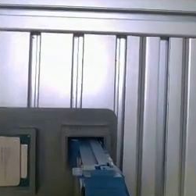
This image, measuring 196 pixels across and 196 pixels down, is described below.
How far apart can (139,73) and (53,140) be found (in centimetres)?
9.9

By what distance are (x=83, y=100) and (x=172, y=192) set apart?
0.117m

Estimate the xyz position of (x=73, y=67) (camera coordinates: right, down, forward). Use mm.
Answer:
(-23, -28, 282)

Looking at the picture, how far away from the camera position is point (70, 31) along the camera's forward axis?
0.280 metres

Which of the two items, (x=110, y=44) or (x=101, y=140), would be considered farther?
(x=110, y=44)

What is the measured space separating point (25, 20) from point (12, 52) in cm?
3.2

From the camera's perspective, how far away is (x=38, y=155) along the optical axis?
267mm

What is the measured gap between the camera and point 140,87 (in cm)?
28.6

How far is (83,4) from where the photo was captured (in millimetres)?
280

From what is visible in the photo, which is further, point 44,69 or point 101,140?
point 44,69

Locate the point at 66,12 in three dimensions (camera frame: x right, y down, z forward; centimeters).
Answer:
(-2.9, -7.9, 28.1)

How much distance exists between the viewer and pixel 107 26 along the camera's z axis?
0.282 meters

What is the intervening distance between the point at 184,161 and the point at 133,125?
0.190ft

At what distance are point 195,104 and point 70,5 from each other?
0.480ft

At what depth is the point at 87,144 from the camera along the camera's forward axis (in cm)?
22.3

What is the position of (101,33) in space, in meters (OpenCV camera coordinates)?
(0.003, -0.060, 0.282)

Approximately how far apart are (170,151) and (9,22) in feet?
0.619

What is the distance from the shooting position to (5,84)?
27.6cm

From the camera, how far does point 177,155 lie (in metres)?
0.287

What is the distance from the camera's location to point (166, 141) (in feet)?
0.939

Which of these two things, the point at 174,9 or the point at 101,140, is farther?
the point at 174,9
